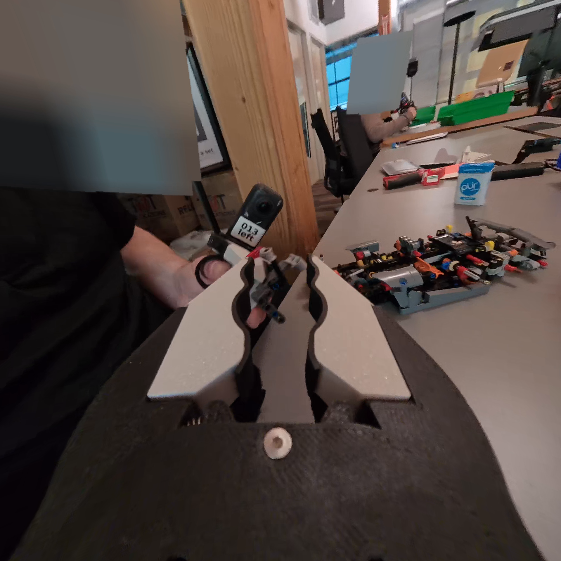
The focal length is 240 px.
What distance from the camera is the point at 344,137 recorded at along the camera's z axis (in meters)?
0.929

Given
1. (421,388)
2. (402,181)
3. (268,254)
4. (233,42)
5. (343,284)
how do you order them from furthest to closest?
(402,181), (233,42), (268,254), (343,284), (421,388)

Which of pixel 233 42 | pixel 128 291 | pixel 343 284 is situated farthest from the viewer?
pixel 233 42

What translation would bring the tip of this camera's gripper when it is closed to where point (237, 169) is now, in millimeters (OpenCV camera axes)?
(-127, -309, 536)

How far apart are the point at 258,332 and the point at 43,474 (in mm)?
220

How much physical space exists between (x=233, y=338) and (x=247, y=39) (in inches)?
27.24

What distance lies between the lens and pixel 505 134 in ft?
3.318

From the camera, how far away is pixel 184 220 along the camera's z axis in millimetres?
3002

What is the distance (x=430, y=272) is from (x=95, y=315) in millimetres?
375

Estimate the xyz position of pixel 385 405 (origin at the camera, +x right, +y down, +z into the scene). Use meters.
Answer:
(0.027, 0.032, 0.060)

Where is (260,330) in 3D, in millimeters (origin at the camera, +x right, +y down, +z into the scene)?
(-26, 66, 311)

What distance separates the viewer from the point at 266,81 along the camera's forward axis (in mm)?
538

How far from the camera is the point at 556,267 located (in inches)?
10.77

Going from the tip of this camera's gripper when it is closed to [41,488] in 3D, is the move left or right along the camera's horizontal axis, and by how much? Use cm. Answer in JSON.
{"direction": "left", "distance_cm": 19.4}

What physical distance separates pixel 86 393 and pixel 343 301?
0.875ft

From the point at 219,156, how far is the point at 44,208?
0.627 meters

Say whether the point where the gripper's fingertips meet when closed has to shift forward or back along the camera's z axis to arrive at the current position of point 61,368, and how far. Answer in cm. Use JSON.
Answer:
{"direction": "forward", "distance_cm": 6.4}

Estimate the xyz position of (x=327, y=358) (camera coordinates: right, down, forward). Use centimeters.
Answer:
(1.5, 2.4, 7.2)

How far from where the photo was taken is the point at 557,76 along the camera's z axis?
4694mm

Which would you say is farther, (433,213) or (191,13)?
(191,13)

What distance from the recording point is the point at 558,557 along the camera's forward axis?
11.3 cm

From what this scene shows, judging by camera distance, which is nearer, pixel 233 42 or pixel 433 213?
pixel 433 213

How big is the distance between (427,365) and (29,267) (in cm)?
31.2

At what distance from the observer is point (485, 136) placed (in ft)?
3.531

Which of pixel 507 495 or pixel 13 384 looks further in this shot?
pixel 13 384

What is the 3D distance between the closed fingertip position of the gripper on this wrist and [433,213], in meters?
0.467

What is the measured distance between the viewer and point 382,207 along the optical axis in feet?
1.880
